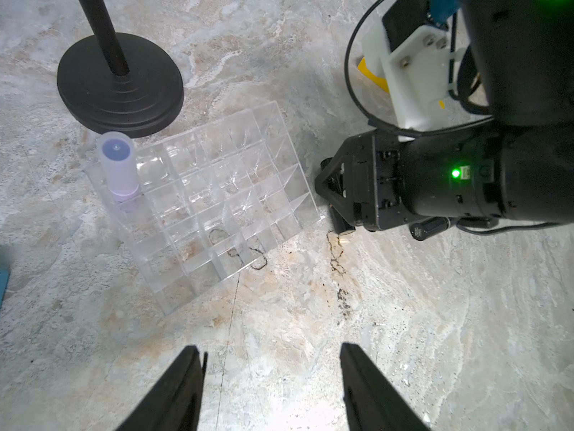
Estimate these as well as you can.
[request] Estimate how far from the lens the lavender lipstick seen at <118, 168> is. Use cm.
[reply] Roughly 12.3 centimetres.
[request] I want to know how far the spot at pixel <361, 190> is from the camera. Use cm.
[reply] Roughly 20.2 centimetres.
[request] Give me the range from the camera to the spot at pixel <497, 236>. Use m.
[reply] Roughly 0.341 metres.
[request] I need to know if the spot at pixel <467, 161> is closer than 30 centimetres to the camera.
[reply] Yes.
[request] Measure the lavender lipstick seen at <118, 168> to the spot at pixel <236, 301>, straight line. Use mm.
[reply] Roughly 138 millimetres.
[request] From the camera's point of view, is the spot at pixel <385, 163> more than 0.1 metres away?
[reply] Yes.
